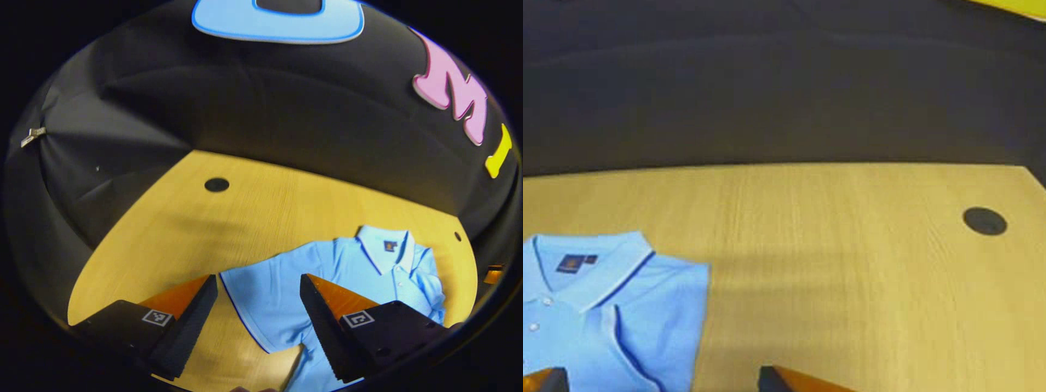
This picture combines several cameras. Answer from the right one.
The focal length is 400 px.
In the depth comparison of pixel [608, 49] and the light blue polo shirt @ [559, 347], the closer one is the light blue polo shirt @ [559, 347].
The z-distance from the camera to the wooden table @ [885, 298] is three hundred seventy millimetres.
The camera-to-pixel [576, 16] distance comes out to three hundred twenty millimetres.
